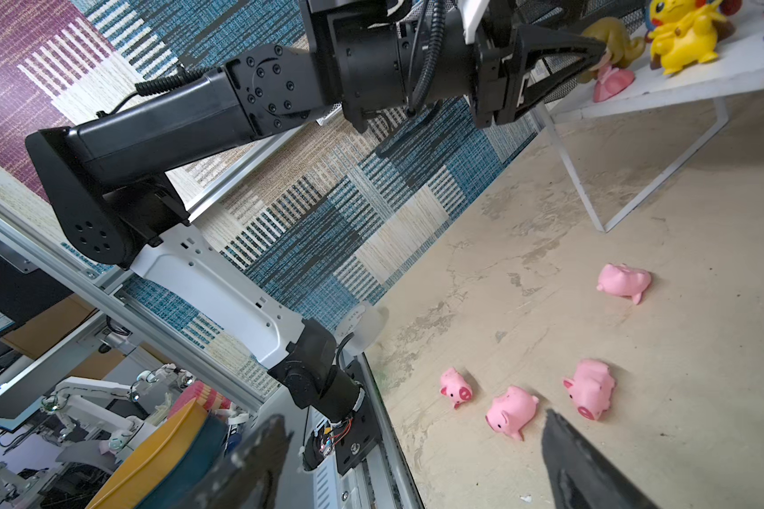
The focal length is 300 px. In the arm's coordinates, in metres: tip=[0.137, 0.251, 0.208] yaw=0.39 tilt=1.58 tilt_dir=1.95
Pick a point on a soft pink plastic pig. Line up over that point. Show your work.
Soft pink plastic pig: pixel (512, 410)
Where the gripper would land: below the picture
Gap right in the picture ≈ -0.015 m
Gap up in the picture ≈ 0.128 m
Picture right, in the arm's axes = (cos(yaw), sin(yaw)) = (cos(0.39), sin(0.39)) = (0.925, 0.380)
Picture up, in the arm's axes = (-sin(yaw), cos(yaw)) = (-0.380, 0.925)
Move = gap right × picture right + gap up × picture up = -0.015 × (0.925, 0.380) + 0.128 × (-0.380, 0.925) = (-0.063, 0.113) m
Goal = tip + move = (0.137, 0.251) + (-0.063, 0.113) = (0.074, 0.364) m
Length of the move = √((-0.063)² + 0.113²) = 0.129 m
Lined up already (within 0.02 m)? 0.129 ≥ 0.02, so no
